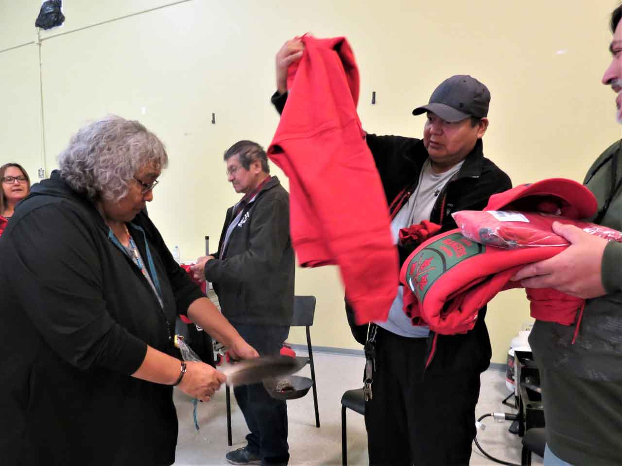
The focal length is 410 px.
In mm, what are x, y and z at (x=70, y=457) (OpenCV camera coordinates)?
(-589, 549, 1016)

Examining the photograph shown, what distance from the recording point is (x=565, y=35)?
9.24 feet

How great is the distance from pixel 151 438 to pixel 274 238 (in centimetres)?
105

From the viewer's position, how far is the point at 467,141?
1.19 m

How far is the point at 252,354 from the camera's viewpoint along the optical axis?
4.91ft

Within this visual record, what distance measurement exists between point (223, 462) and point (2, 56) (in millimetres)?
5481

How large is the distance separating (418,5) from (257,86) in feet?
4.93

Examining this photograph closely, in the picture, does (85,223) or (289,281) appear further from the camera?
(289,281)

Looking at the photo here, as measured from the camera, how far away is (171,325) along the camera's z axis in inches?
48.3

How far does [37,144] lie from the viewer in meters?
4.86

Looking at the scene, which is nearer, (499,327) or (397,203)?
(397,203)

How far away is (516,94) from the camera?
298 centimetres

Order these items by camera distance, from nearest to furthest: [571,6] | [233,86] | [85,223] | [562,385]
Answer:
[562,385] < [85,223] < [571,6] < [233,86]

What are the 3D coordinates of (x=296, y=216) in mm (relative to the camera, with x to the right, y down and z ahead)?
(-28, -33, 809)

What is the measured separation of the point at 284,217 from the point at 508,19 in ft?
7.51

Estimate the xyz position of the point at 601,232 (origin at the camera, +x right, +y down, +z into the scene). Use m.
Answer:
(0.51, 0.00, 0.73)

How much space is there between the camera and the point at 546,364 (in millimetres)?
846

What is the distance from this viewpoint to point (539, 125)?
2947 mm

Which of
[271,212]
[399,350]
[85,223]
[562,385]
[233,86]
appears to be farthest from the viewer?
[233,86]

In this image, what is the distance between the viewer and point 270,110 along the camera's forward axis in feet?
12.2

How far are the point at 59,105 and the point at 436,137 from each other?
16.0ft

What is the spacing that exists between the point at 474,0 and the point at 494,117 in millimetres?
857

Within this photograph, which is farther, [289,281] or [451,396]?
[289,281]
